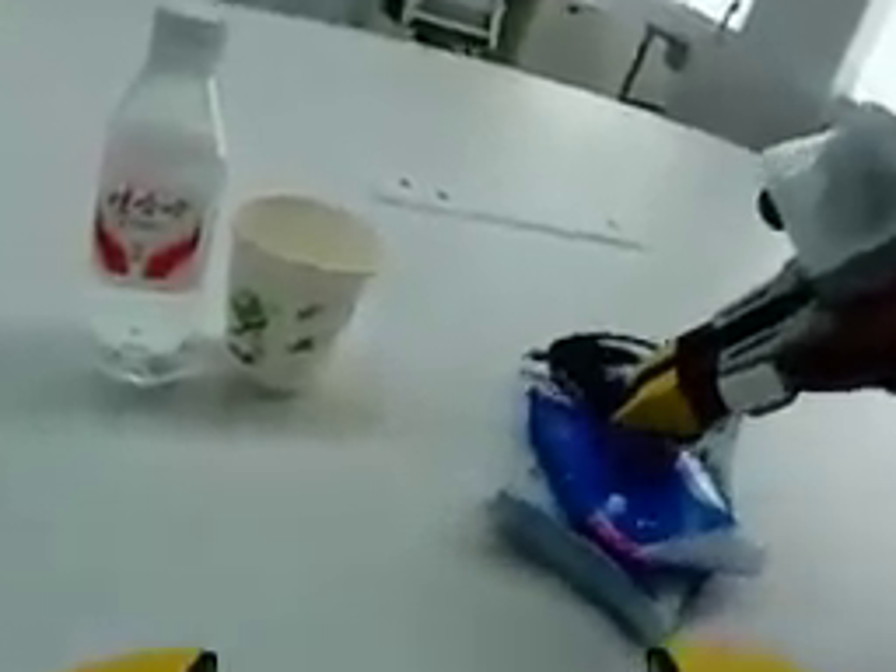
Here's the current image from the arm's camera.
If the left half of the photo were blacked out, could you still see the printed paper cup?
no
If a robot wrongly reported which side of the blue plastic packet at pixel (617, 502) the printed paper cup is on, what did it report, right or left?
right
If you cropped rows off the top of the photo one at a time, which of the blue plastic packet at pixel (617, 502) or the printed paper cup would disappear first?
the printed paper cup
